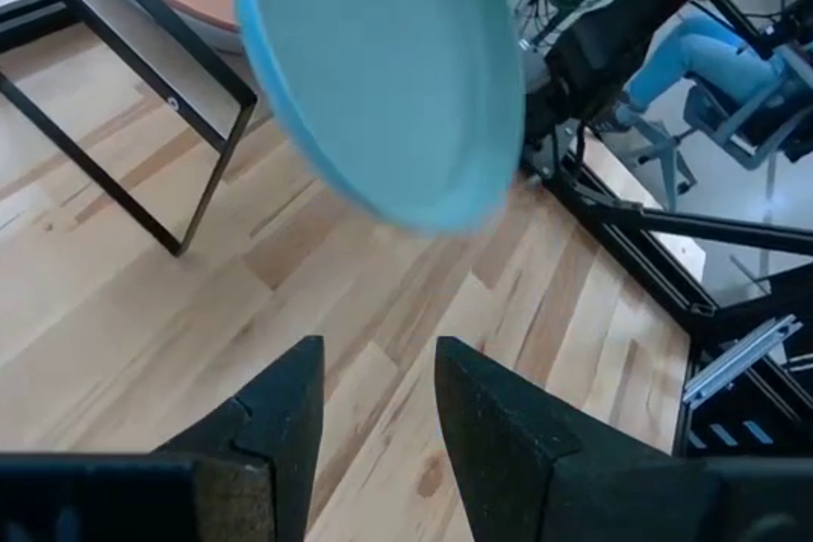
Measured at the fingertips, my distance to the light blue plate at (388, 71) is 17.3 cm.
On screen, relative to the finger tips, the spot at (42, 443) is lower.
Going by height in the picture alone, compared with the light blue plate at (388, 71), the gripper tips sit lower.
